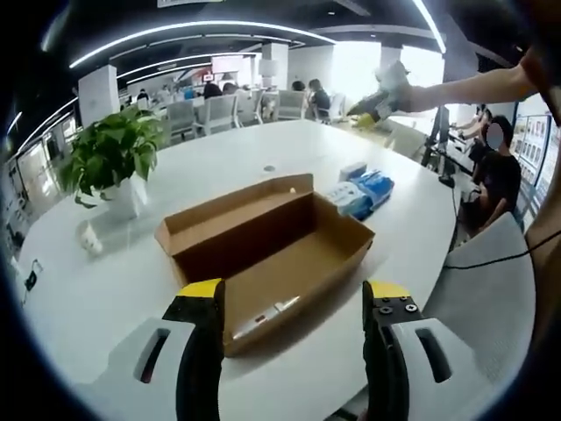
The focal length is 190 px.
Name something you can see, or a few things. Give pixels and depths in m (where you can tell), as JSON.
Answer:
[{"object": "potted plant", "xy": [110, 158]}, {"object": "brown shoe box", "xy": [271, 254], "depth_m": 0.352}, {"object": "white counter", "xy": [131, 289]}]

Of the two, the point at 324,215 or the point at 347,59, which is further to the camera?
the point at 347,59

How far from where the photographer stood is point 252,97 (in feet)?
8.196

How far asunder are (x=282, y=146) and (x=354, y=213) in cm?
53.2

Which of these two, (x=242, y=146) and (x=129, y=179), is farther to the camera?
(x=242, y=146)

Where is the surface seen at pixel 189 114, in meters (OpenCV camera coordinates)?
(-1.606, -1.462, 2.469)

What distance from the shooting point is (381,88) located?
336 millimetres

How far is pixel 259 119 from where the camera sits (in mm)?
2655

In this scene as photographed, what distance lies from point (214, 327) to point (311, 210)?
33.4cm

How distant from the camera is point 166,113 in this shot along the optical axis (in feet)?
7.778

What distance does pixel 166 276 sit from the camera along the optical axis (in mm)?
289

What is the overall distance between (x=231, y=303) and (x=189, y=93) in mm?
5724

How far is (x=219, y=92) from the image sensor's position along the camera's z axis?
1.928 metres

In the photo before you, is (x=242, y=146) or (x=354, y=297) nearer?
(x=354, y=297)

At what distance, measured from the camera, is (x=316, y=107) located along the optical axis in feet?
10.455

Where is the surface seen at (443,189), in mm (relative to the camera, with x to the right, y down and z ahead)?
(672, -62, 599)

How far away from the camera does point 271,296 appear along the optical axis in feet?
0.927

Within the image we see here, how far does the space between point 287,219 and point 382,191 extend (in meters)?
0.298
